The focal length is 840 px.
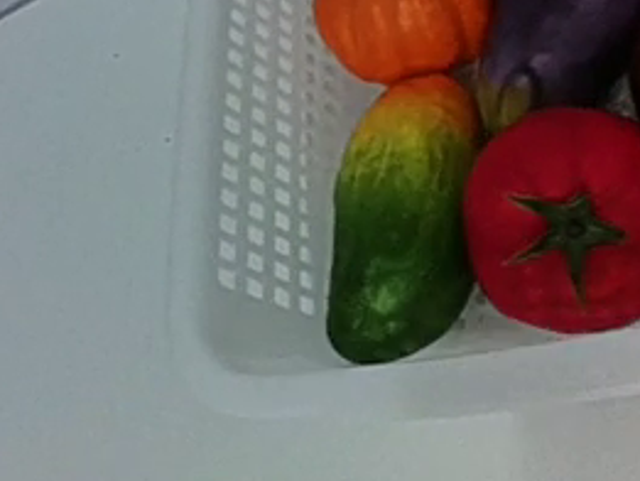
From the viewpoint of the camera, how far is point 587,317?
0.264 metres

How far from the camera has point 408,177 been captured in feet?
1.024

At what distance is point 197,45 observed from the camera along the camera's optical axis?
327mm

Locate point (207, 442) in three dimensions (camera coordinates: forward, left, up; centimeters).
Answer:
(38.3, 5.1, -9.4)

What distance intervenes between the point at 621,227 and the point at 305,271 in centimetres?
12.9

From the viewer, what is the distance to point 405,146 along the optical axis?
0.318m

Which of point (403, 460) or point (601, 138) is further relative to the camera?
point (403, 460)

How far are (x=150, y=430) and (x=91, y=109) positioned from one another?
215 mm

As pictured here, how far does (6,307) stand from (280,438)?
21.2 cm

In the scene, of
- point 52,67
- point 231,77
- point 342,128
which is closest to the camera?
point 231,77

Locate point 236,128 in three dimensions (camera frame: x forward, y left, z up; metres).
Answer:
(0.322, 0.032, 0.043)

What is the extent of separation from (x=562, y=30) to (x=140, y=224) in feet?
0.828

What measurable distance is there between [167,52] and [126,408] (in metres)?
0.214

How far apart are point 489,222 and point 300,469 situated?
0.479ft

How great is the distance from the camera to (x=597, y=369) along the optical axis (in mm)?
212

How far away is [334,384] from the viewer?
9.77 inches

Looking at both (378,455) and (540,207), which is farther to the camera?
(378,455)

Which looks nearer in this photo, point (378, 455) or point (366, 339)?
point (366, 339)

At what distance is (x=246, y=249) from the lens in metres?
0.311

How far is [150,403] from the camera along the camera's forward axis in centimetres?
40.6

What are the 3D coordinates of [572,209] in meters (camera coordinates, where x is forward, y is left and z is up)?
(0.259, -0.080, 0.009)

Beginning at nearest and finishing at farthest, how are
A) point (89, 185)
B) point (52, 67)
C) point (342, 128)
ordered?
point (342, 128) → point (89, 185) → point (52, 67)

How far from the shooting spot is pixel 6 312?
1.577ft
